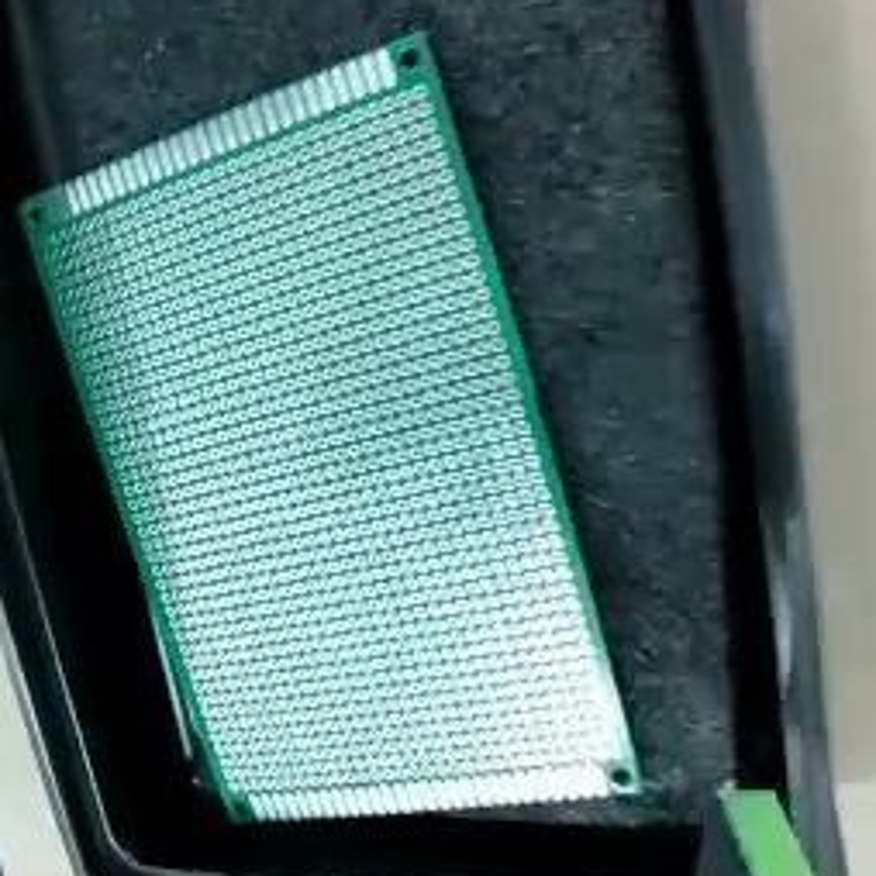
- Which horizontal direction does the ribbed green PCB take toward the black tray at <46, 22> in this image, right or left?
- Left
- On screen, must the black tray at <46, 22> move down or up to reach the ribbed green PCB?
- Down
